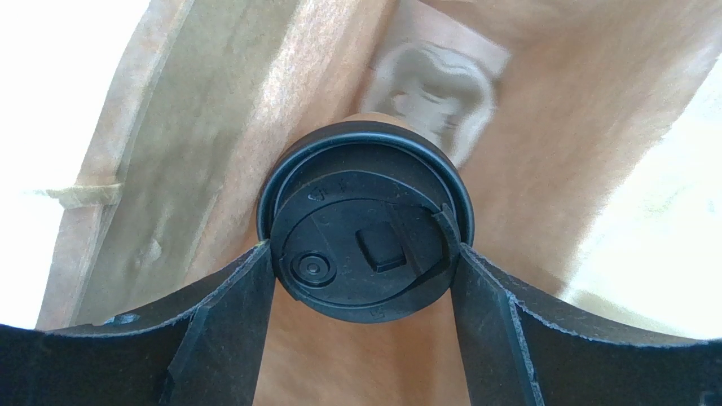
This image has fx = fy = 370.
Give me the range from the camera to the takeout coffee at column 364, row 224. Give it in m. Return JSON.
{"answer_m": 0.127}

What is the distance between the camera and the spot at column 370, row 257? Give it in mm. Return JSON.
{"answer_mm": 132}

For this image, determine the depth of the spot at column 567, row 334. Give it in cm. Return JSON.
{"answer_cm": 6.3}

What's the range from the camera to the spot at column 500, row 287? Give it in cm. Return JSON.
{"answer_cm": 9.6}

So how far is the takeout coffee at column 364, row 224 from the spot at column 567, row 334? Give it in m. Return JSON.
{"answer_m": 0.075}

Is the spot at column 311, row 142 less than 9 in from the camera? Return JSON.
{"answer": true}

